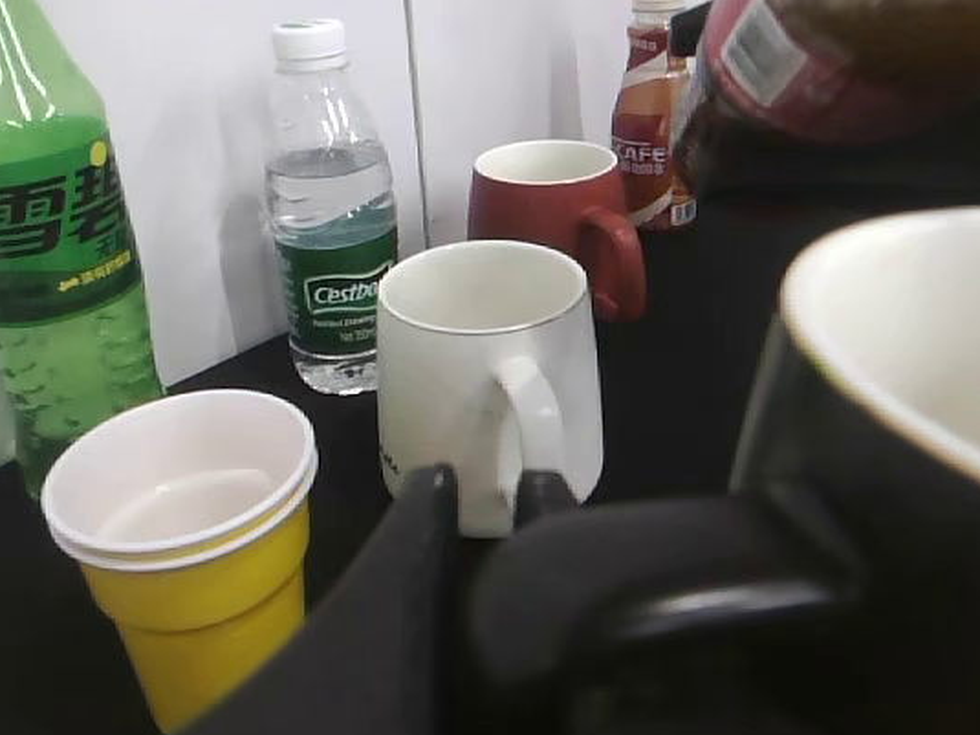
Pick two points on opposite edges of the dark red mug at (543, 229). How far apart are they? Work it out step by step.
Physical span ≈ 9.2 cm
Endpoints: (468, 229), (636, 229)
Span in the image = 636 − 468 = 168 px
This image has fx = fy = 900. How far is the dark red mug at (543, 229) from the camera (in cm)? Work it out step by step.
Depth = focal length × physical span / span in the image = 900 × 9.2 / 168 = 49.3 cm
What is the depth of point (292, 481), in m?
0.240
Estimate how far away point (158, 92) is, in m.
0.411
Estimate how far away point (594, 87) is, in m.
0.676
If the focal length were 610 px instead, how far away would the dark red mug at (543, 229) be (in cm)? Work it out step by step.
Depth = focal length × physical span / span in the image = 610 × 9.2 / 168 = 33.4 cm
